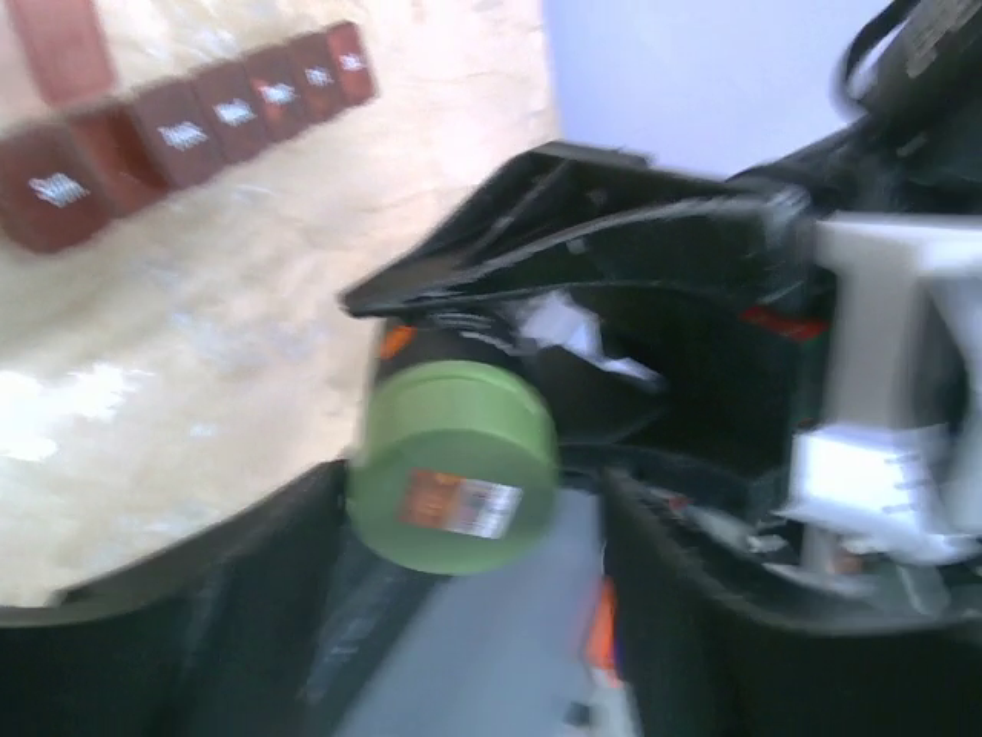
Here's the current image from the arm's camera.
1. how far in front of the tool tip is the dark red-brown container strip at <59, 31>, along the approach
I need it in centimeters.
13.2 cm
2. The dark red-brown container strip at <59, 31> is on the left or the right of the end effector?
left
